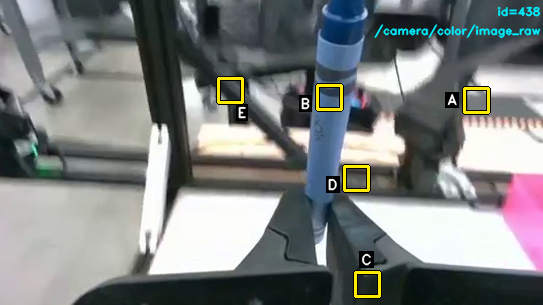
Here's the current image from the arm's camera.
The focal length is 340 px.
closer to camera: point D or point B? point B
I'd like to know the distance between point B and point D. roughly 453 mm
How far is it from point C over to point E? roughly 363 mm
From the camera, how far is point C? roughly 61 mm
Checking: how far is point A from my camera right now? roughly 2681 mm
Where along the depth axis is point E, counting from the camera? roughly 405 mm
